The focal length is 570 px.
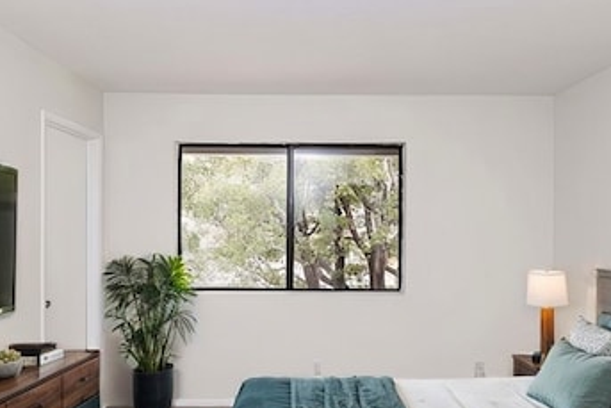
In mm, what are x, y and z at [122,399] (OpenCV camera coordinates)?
(-1543, 1655, 4768)

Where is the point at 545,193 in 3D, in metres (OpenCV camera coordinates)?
(2.06, -0.09, 4.82)

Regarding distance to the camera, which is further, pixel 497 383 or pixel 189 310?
pixel 189 310

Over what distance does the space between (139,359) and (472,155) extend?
10.4ft

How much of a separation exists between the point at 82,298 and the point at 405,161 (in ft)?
9.41

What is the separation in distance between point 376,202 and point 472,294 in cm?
113

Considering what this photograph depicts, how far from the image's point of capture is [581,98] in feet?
14.2

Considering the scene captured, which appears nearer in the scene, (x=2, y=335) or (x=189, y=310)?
(x=2, y=335)

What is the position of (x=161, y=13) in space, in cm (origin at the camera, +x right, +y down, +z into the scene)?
(-73, -97, 293)

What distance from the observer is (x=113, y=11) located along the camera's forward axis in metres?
2.93

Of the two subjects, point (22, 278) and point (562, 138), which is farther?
point (562, 138)

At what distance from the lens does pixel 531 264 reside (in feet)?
15.7

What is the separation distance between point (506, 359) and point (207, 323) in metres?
2.55

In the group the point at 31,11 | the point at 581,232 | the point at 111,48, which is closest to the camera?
the point at 31,11

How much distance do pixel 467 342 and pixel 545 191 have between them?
4.77 ft

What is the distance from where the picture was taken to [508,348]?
4.78 metres

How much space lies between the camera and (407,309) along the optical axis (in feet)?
15.7

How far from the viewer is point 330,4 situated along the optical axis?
2.79m

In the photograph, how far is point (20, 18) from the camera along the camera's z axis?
3.07 m

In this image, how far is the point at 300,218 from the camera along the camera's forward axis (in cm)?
491

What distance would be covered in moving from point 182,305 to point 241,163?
131 centimetres

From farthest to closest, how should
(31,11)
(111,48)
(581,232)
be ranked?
(581,232)
(111,48)
(31,11)

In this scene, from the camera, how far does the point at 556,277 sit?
4.01 metres
